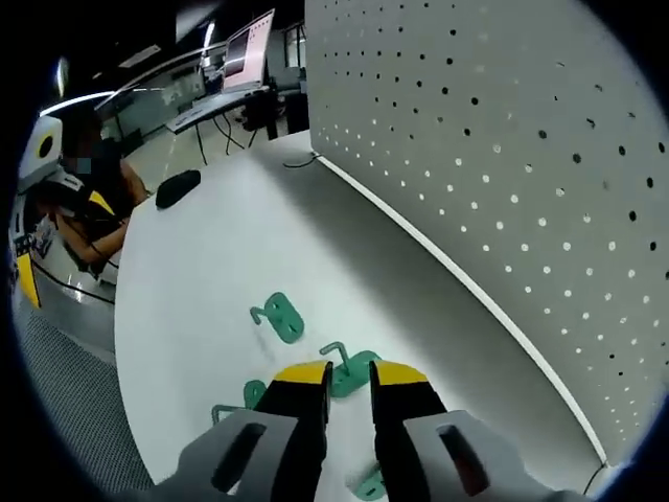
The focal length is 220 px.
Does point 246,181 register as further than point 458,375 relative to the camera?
Yes

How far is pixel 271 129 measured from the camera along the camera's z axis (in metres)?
0.642

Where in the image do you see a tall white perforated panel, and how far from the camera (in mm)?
[502,157], 110 mm

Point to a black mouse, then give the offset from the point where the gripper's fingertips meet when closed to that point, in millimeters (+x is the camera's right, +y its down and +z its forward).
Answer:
(178,186), offset (-308, -178, 160)

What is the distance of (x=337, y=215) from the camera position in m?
0.253

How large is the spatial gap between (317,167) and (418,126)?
0.206 metres

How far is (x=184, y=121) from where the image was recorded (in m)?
0.336

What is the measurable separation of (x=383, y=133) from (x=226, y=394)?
0.899ft

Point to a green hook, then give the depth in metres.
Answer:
(355, 362), 0.144 metres

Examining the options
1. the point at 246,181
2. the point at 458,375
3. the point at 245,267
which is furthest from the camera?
the point at 246,181

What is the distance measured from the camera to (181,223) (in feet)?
0.828

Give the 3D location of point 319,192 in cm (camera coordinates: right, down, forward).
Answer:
(-3.8, -8.5, 28.5)

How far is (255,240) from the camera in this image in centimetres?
23.0

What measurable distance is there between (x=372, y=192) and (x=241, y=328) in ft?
0.682

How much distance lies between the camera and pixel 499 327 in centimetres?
16.3

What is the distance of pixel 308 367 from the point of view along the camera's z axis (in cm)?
8.9

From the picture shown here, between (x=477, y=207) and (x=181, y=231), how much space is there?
13.54 inches

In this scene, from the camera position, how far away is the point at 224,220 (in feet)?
0.828

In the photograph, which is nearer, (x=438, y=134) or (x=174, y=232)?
(x=438, y=134)

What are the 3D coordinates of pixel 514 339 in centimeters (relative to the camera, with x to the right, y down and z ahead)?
(15.7, 7.7, 15.4)
